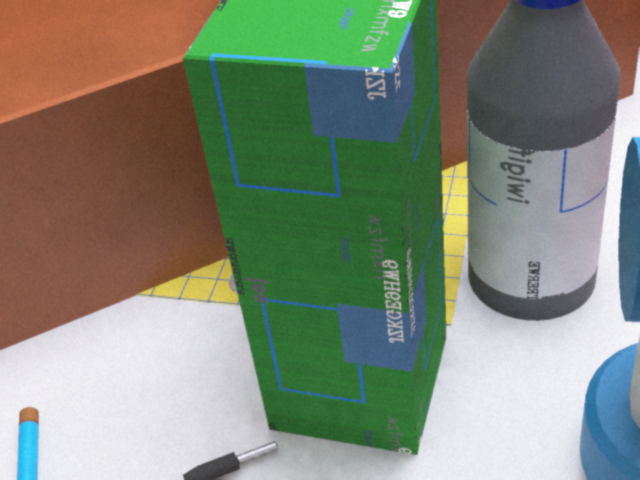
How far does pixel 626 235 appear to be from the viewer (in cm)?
32.4

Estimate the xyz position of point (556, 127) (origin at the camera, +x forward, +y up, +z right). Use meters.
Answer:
(0.385, 0.044, 0.092)

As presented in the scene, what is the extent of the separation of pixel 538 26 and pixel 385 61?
110mm

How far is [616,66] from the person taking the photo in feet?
1.29

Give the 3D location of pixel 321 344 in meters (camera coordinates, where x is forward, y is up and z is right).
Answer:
(0.379, -0.040, 0.001)

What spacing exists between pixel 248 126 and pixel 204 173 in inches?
6.43

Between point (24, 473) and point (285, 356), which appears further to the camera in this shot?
point (24, 473)

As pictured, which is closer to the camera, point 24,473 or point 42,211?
point 24,473

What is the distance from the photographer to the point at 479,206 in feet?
1.42

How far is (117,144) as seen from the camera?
0.44m

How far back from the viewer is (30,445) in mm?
428

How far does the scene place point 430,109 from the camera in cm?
35.0

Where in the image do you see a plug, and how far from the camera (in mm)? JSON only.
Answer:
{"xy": [227, 463], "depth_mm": 412}

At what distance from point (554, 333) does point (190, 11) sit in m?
0.38

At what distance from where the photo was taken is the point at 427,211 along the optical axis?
36.8 centimetres

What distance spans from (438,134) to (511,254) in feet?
0.29

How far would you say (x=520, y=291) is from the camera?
0.45m

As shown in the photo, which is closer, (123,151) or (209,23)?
(209,23)
